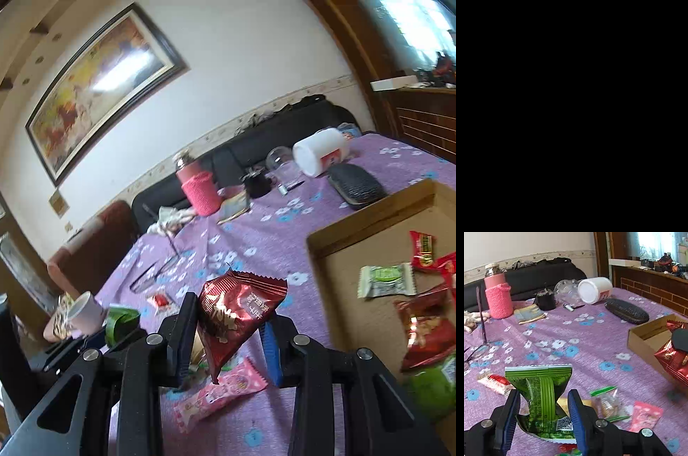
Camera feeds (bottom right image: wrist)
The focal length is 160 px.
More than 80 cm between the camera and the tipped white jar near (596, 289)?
no
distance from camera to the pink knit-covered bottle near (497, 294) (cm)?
42.1 cm
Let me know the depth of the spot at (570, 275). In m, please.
1.477 m
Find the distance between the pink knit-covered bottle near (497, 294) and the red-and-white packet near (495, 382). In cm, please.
33.1 cm
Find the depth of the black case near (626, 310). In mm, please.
390 mm
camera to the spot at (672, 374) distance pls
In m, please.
0.125 m
